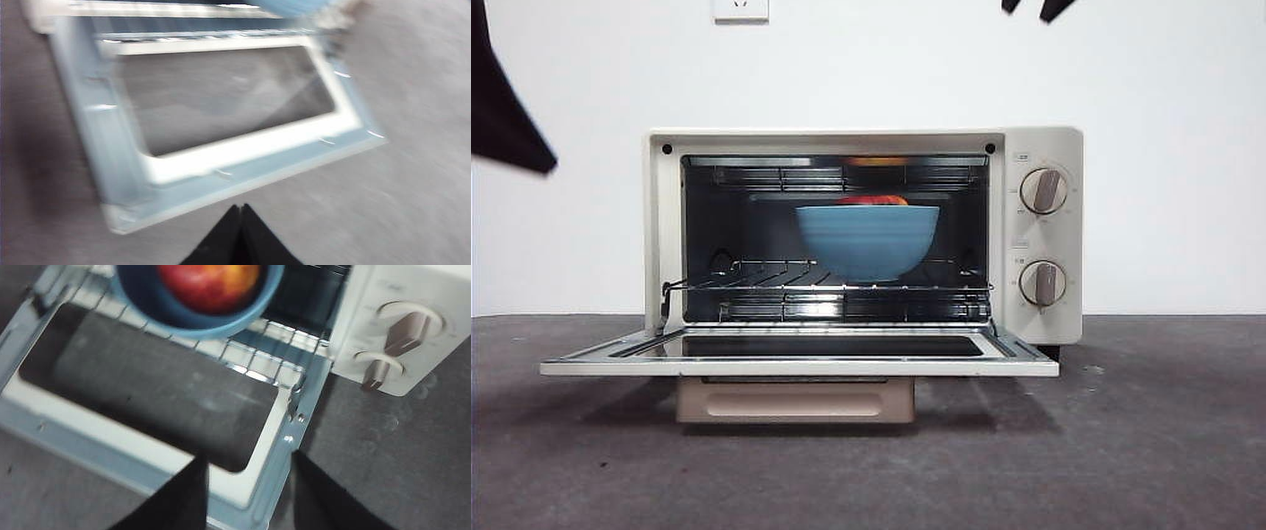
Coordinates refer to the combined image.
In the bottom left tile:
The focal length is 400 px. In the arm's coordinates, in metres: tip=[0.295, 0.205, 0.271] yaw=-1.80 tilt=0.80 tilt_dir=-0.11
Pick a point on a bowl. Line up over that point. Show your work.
Bowl: at (260, 296)
Going straight down, the gripper lands at: (280, 520)
Offset right in the picture: about -0.007 m
Offset up in the picture: about 0.142 m
Picture right, in the arm's axes = (cos(yaw), sin(yaw)) = (cos(-1.80), sin(-1.80)) = (-0.227, -0.974)
Picture up, in the arm's axes = (-sin(yaw), cos(yaw)) = (0.974, -0.227)
Move = offset right * picture right + offset up * picture up = -0.007 * (-0.227, -0.974) + 0.142 * (0.974, -0.227) = (0.140, -0.025) m
New position = tip + move = (0.295, 0.205) + (0.140, -0.025) = (0.435, 0.180) m
Distance to move = sqrt(0.140^2 + (-0.025)^2) = 0.142 m
Lined up before the move (within 0.02 m)? 0.142 >= 0.02, so no
